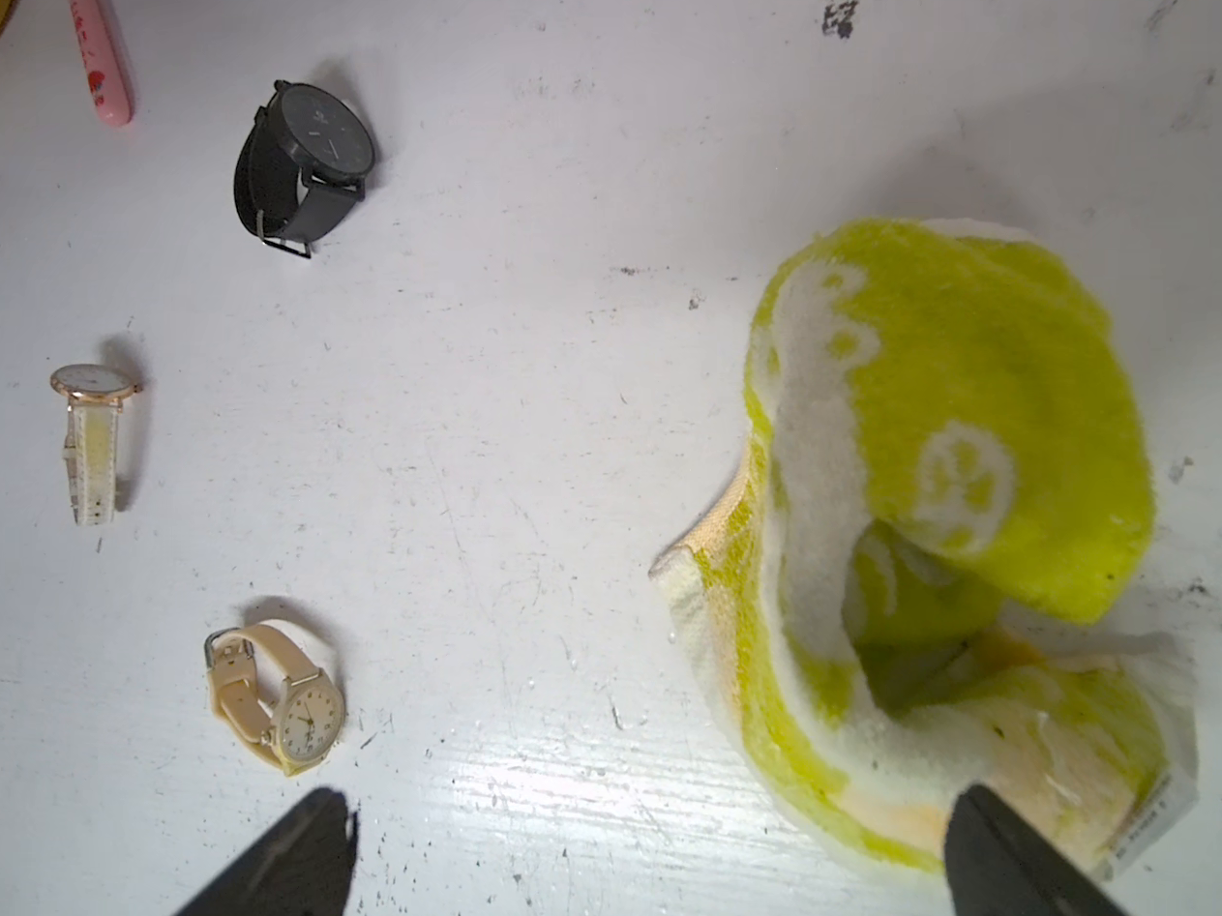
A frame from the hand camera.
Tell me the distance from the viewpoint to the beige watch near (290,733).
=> The depth is 27.4 cm.
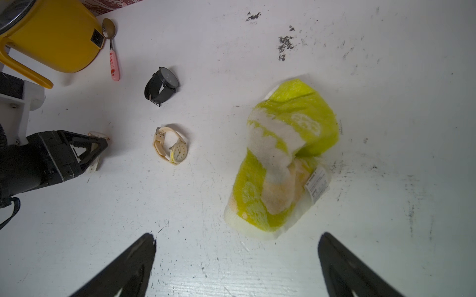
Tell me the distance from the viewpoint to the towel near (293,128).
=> The depth is 15.4 cm.
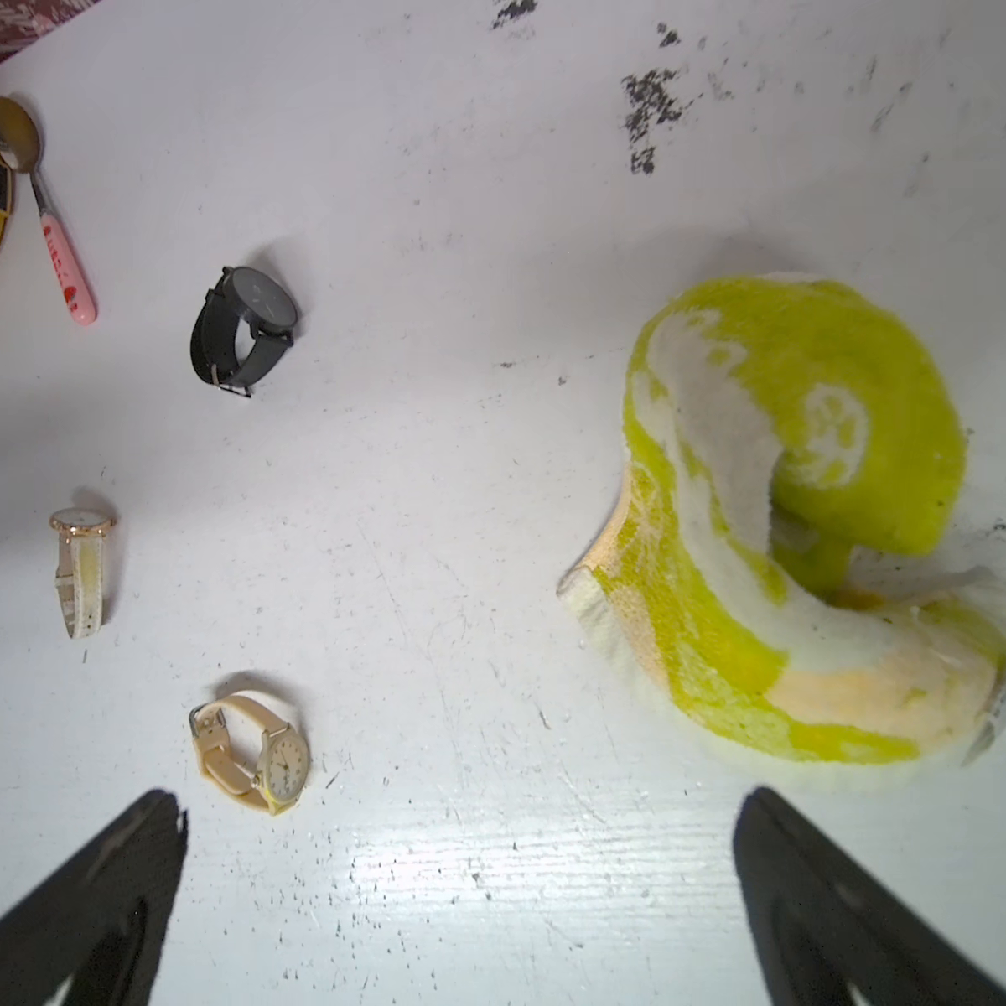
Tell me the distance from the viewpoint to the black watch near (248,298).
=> The depth is 29.4 cm.
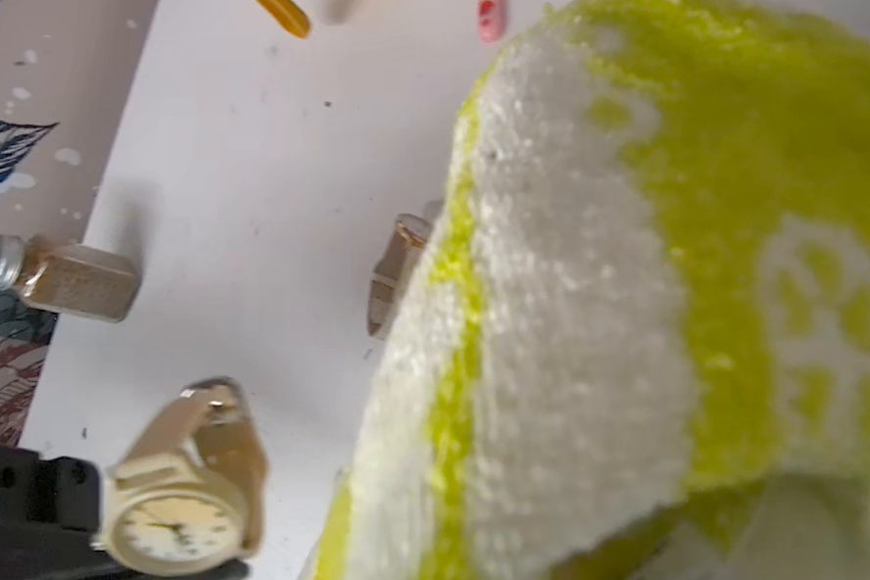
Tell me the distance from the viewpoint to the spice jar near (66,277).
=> The depth is 56.8 cm.
